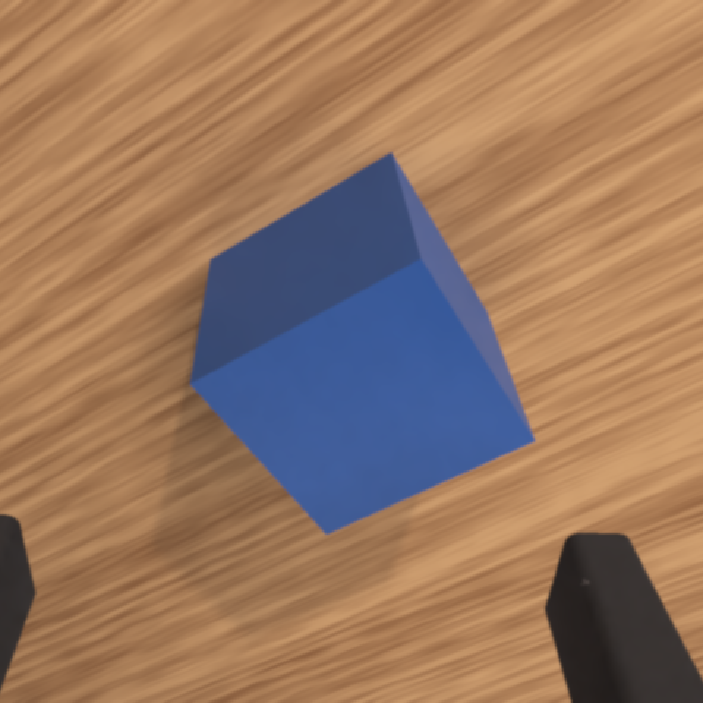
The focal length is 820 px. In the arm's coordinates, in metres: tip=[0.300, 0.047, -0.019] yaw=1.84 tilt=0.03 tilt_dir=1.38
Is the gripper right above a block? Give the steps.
Block: pixel (355, 352)
Spot straight below the gripper: (291, 415)
Gap right in the image: about 0.010 m
Gap up in the image: about 0.013 m
Image right, in the arm's axes = (cos(yaw), sin(yaw)) = (cos(1.84), sin(1.84)) = (-0.266, 0.964)
Image up, in the arm's axes = (-sin(yaw), cos(yaw)) = (-0.964, -0.266)
Move = gap right * image right + gap up * image up = 0.010 * (-0.266, 0.964) + 0.013 * (-0.964, -0.266) = (-0.015, 0.006) m
Goal = tip + move = (0.300, 0.047) + (-0.015, 0.006) = (0.285, 0.053) m
Length of the move = sqrt((-0.015)^2 + 0.006^2) = 0.016 m
Lined up (within 0.02 m)? 0.016 < 0.02, so yes
